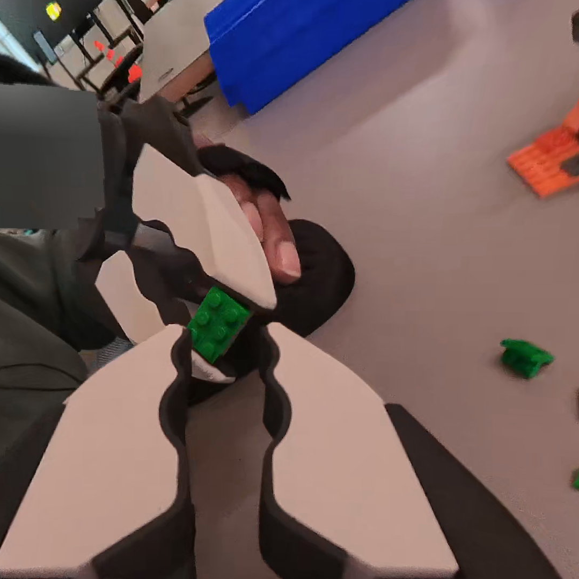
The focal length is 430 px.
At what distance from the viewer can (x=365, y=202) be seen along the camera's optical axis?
0.374m

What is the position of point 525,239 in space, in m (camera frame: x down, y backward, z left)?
(-0.023, -0.274, -0.127)

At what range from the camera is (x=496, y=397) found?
214mm

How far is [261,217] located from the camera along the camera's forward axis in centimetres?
19.1

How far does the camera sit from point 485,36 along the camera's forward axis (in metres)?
0.459

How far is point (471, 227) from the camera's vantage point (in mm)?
300

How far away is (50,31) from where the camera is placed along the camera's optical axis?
4.601 m

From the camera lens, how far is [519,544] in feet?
0.219

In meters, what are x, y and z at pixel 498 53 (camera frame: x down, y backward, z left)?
(-0.186, -0.427, -0.164)

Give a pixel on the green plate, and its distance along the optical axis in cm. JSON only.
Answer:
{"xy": [217, 325], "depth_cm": 14.8}

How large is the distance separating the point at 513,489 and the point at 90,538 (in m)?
0.181

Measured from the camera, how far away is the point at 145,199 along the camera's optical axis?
179mm
